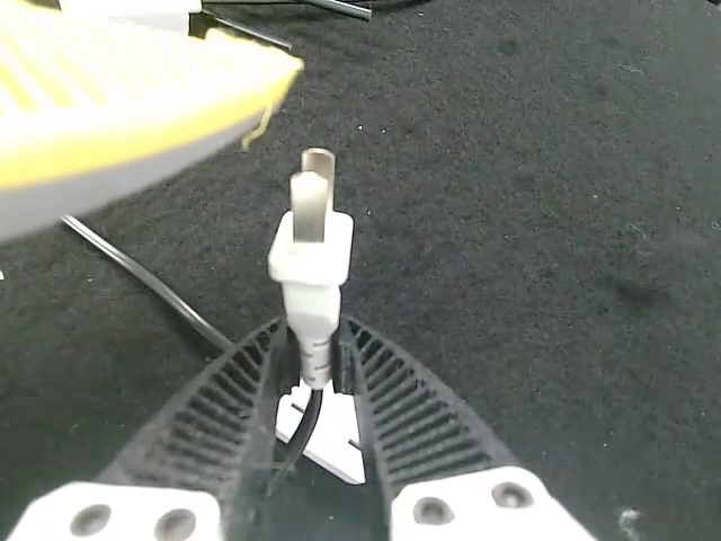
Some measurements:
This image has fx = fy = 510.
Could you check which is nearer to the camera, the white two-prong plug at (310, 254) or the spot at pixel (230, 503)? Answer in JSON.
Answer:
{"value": "spot at pixel (230, 503)"}
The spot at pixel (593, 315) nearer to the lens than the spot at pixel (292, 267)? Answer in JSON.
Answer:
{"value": false}
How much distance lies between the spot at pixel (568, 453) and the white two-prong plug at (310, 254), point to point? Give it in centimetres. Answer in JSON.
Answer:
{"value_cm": 15.0}
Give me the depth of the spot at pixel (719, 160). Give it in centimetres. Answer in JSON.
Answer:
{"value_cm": 27.7}
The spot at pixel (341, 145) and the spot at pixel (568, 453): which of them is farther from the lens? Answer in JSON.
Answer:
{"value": "spot at pixel (341, 145)"}
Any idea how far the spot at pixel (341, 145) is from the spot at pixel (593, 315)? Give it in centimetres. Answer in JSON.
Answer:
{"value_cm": 13.2}
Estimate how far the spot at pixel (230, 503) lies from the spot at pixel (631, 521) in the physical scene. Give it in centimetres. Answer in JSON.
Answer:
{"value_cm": 17.9}
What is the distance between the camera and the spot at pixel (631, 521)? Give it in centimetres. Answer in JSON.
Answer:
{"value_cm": 18.9}
